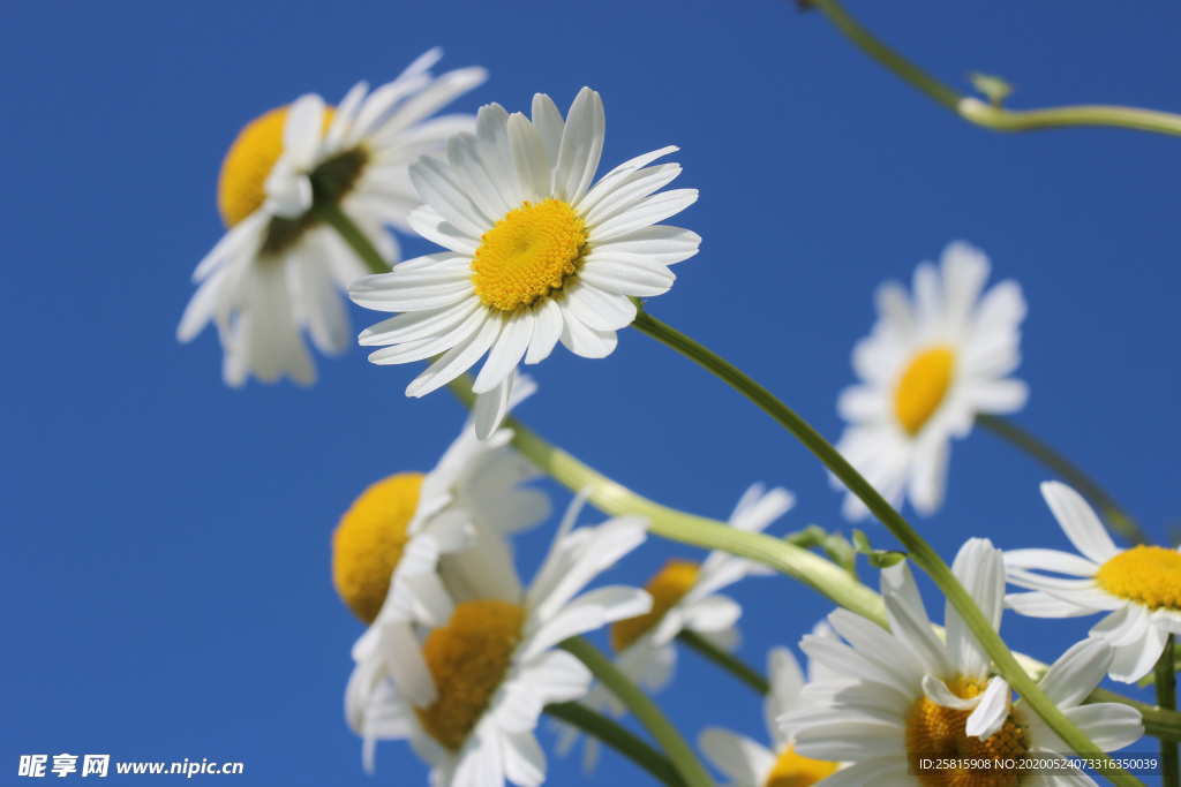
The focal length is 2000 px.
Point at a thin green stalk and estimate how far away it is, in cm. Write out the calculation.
Location: (1067, 475)
Opposite edges: (977, 415), (1146, 538)
Span in pixels = √((1146 − 977)² + (538 − 415)²) = 209 px
Real span ≈ 3.3 cm
Distance from the camera = focal length × real span / span in pixels = 2000 × 3.3 / 209 = 31.6 cm
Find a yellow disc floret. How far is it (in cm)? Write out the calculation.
Location: (374, 542)
Opposite edges: (348, 607), (399, 474)
Span in pixels = √((399 − 348)² + (607 − 474)²) = 142 px
Real span ≈ 1.9 cm
Distance from the camera = focal length × real span / span in pixels = 2000 × 1.9 / 142 = 26.8 cm
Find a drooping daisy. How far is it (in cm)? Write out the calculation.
Location: (428, 549)
Opposite edges: (346, 716), (531, 383)
Span in pixels = √((531 − 346)² + (716 − 383)²) = 381 px
Real span ≈ 4.9 cm
Distance from the camera = focal length × real span / span in pixels = 2000 × 4.9 / 381 = 25.7 cm
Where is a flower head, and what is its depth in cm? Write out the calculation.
Location: (527, 249)
Opposite edges: (376, 362), (674, 148)
Span in pixels = √((674 − 376)² + (362 − 148)²) = 367 px
Real span ≈ 3.7 cm
Distance from the camera = focal length × real span / span in pixels = 2000 × 3.7 / 367 = 20.2 cm
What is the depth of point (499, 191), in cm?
20.9
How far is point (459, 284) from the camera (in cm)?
20.8
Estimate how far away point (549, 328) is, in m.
0.199
